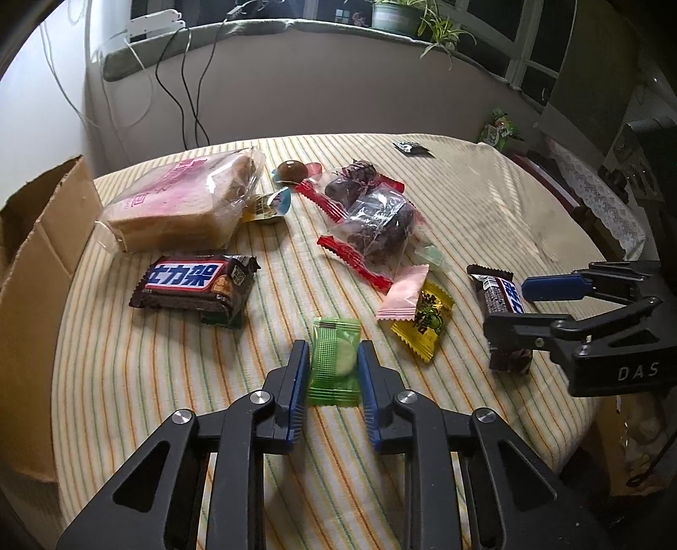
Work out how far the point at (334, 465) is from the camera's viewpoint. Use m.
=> 0.09m
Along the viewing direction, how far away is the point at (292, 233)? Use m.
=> 0.18m
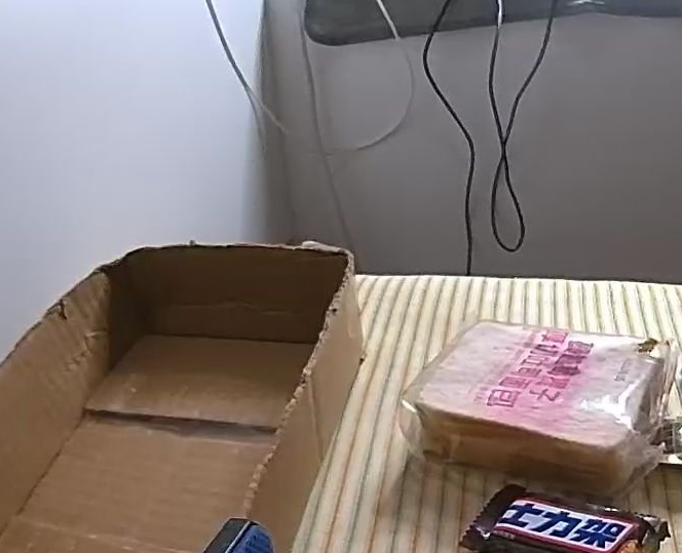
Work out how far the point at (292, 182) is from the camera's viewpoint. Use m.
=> 0.78m
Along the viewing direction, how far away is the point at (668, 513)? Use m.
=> 0.24m
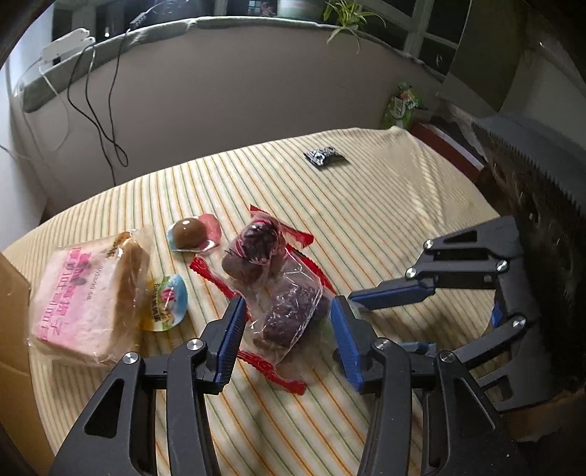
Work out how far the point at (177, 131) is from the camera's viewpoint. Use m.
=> 0.45m
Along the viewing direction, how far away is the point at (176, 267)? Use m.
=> 0.15m
